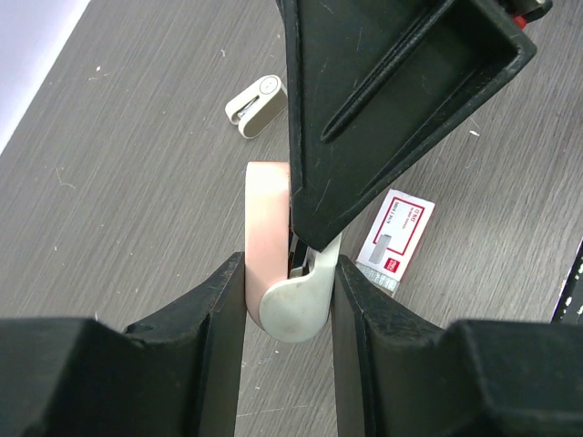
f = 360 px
What's the depth to the red label at (394, 237)? approximately 29 cm
What's the extra depth of the spot at pixel (112, 76) beyond the spot at pixel (388, 390)? approximately 43 cm
Work out which of the spot at pixel (102, 35) and the spot at pixel (185, 186) is closer to the camera. the spot at pixel (185, 186)
From the camera's point of view, which is nearer: the spot at pixel (508, 18) or the spot at pixel (269, 155)? the spot at pixel (508, 18)
What's the distance from my viewpoint to the spot at pixel (260, 48)? approximately 41 cm
So how far is the red label at (394, 237) from the spot at pixel (260, 48)? approximately 27 cm
